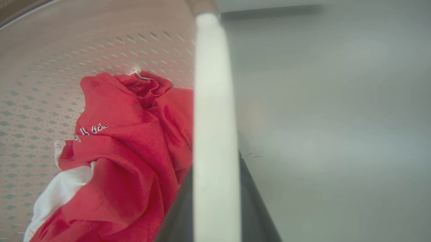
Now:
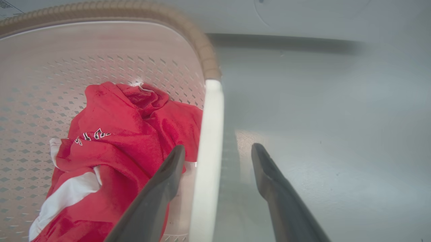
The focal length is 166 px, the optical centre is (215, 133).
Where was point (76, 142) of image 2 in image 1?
moved
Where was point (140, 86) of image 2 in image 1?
moved
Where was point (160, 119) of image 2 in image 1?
moved
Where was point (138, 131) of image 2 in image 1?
moved
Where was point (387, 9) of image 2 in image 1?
out of view
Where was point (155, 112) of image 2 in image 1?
moved
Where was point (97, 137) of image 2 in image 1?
moved
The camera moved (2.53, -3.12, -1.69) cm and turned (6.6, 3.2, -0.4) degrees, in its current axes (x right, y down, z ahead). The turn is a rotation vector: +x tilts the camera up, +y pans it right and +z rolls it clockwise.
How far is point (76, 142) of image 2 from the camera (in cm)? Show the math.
Same point in image 1: it moved, so can't triangulate
Depth ~ 17.8 cm
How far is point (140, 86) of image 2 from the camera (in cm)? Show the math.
Same point in image 1: it moved, so can't triangulate
Depth ~ 19.8 cm
